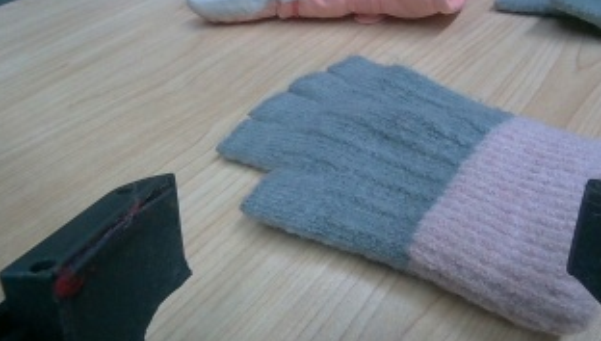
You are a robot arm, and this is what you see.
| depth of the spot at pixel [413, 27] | 260 mm |
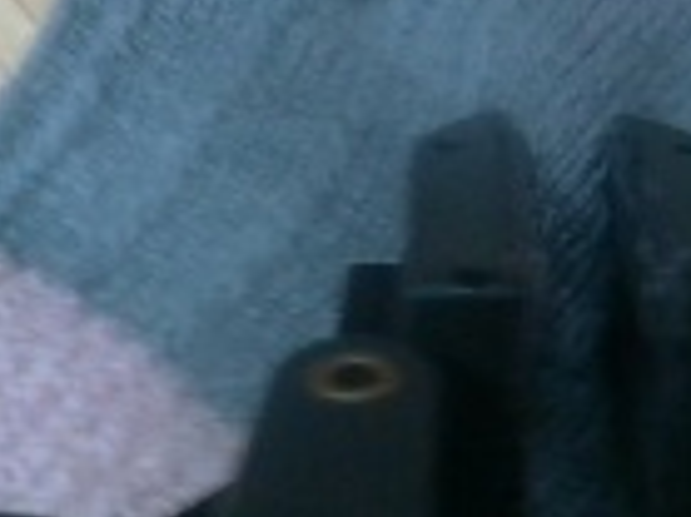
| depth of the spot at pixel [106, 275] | 102 mm |
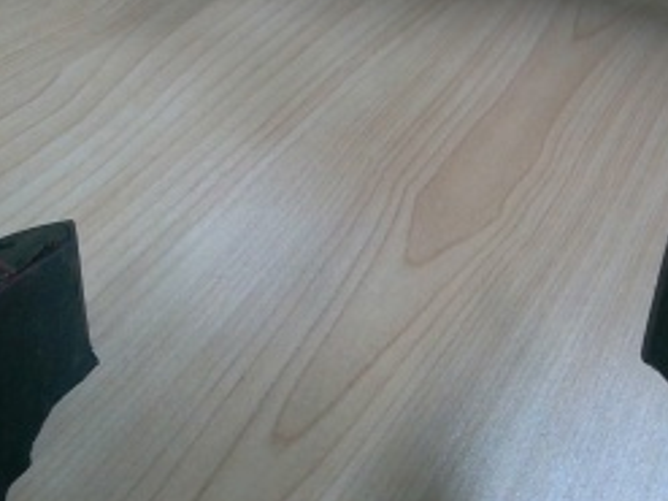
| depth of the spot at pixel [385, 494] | 130 mm |
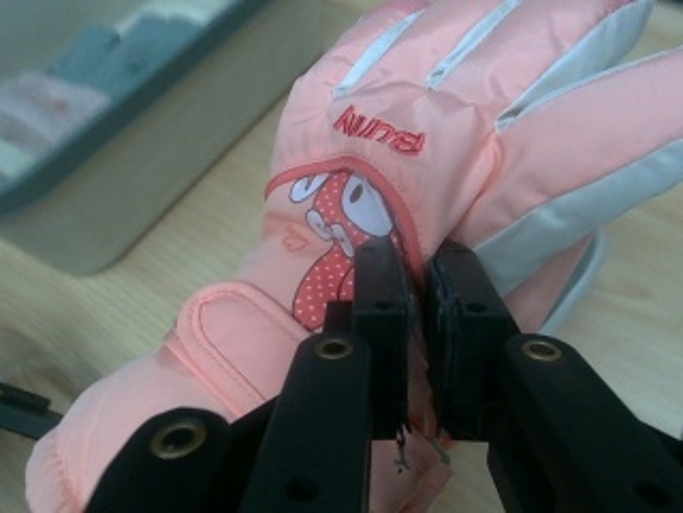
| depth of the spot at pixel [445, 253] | 102 mm |
